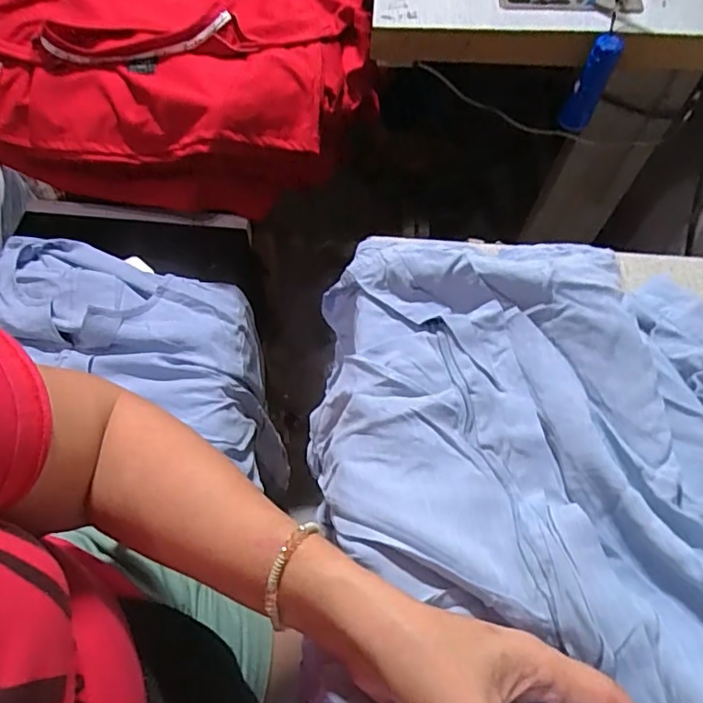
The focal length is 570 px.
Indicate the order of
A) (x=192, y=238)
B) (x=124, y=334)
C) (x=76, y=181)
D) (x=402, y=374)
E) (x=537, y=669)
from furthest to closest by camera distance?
(x=192, y=238)
(x=76, y=181)
(x=124, y=334)
(x=402, y=374)
(x=537, y=669)

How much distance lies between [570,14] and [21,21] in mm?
651

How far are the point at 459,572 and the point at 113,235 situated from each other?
73.9 centimetres

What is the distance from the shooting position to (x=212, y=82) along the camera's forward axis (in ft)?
2.176

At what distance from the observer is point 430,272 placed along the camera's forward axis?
408mm

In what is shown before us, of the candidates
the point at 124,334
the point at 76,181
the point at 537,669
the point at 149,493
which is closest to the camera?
the point at 537,669

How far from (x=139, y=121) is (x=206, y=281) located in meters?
0.213

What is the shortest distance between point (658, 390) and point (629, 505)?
0.267ft

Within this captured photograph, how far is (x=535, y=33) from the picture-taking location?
62.5cm

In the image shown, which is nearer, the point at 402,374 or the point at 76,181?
the point at 402,374

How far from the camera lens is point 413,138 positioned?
1190 millimetres

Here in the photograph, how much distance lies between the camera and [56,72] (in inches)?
26.99

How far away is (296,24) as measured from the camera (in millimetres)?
719

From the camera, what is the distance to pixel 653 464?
35.3cm

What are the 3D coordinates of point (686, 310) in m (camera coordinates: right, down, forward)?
(0.227, -0.028, 0.413)

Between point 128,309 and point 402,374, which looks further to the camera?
point 128,309

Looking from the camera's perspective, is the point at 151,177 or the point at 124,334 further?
the point at 151,177

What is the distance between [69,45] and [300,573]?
69.5 cm

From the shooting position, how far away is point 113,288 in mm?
690

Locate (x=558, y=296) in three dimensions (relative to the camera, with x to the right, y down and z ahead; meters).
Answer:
(0.134, -0.036, 0.388)

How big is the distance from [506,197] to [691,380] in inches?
39.46

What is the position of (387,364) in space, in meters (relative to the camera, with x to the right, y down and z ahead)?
(0.023, 0.009, 0.388)

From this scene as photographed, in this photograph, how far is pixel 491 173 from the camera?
1253mm
